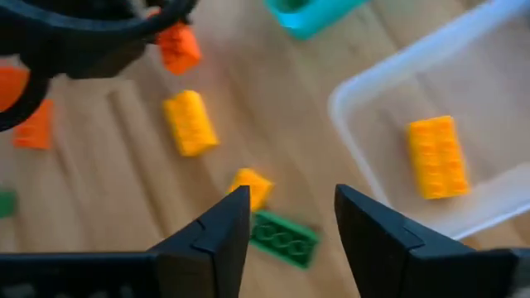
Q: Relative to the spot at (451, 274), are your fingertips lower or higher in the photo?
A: higher
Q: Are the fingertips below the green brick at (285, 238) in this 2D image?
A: no
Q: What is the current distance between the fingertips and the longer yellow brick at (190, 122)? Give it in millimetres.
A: 197 millimetres
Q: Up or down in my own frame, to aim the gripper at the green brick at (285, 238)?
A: down
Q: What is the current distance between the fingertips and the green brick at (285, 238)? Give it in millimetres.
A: 151 millimetres
